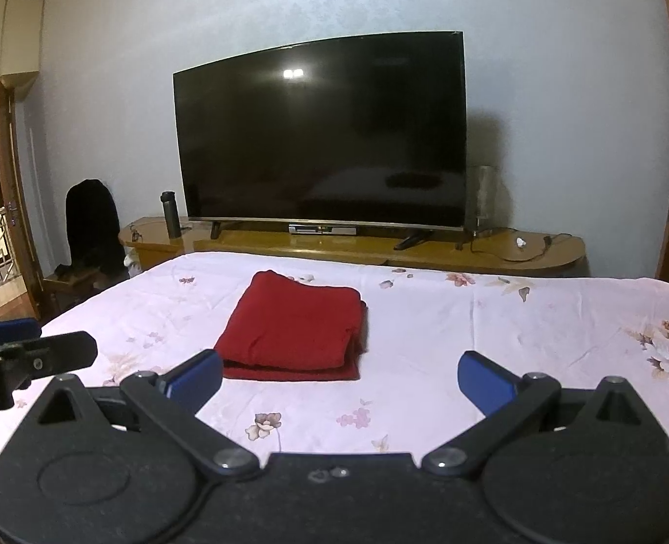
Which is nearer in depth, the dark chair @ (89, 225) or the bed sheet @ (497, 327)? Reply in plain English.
Between the bed sheet @ (497, 327) and the dark chair @ (89, 225), the nearer to the camera turns out to be the bed sheet.
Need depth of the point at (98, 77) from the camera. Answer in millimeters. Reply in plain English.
Relative to the camera, the point at (98, 77) sits at a depth of 1703 mm.
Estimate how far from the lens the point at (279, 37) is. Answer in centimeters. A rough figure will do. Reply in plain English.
The depth of the point at (279, 37) is 140 cm.
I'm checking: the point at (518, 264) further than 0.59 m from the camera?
yes
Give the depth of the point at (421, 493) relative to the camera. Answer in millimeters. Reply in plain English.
Along the camera's viewing axis, the point at (421, 493) is 48 mm out.
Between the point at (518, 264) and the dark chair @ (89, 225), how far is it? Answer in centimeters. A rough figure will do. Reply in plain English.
The estimated distance from the point at (518, 264) to the dark chair @ (89, 225) is 243 cm.
